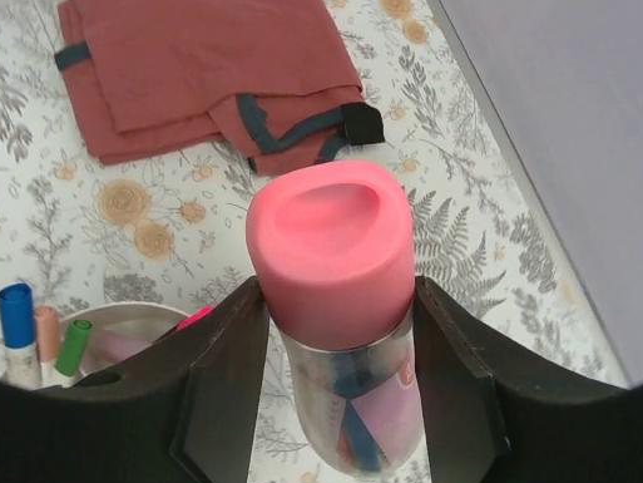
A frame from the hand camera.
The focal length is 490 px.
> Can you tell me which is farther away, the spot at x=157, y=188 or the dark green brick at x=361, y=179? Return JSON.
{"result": null}
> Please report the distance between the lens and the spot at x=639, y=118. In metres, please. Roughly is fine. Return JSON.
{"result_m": 0.40}
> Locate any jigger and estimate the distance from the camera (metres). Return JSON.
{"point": null, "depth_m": null}
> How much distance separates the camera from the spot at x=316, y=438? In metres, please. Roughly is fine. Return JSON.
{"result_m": 0.17}
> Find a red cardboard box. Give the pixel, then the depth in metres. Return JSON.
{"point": null, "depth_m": null}
